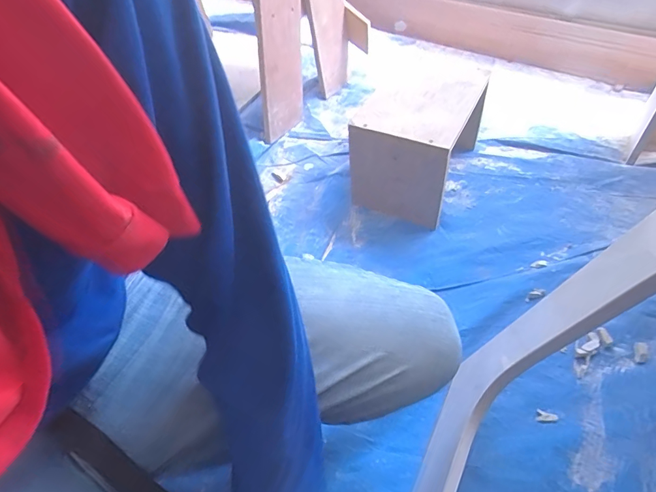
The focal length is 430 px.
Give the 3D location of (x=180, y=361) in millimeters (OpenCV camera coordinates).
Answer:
(-137, 109, 411)

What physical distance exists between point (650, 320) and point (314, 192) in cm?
69.9

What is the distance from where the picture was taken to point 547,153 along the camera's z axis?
3.399ft

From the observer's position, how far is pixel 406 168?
79.8 centimetres

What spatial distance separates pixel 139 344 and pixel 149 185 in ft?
0.84

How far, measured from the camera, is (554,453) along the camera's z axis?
0.59 meters

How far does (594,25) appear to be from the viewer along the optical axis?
1218 millimetres

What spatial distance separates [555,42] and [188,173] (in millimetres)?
1475

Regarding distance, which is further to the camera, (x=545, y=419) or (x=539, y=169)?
(x=539, y=169)

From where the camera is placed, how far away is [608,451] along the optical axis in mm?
583

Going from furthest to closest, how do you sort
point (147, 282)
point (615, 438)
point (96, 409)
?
1. point (615, 438)
2. point (147, 282)
3. point (96, 409)

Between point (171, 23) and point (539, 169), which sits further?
point (539, 169)

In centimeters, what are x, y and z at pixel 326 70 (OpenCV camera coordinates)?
(-0.3, -48.0, 116.8)

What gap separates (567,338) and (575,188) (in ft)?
2.31

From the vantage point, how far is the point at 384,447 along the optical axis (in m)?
0.61

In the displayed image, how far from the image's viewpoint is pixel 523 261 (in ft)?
2.67

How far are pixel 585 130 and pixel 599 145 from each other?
14.76 inches

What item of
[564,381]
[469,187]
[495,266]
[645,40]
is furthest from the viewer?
[645,40]

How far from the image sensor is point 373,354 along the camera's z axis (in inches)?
16.21

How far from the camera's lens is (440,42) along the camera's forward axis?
1468 millimetres

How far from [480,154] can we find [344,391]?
818mm

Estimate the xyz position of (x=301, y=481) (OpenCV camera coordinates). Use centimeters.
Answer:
(-2.0, 19.3, 35.0)
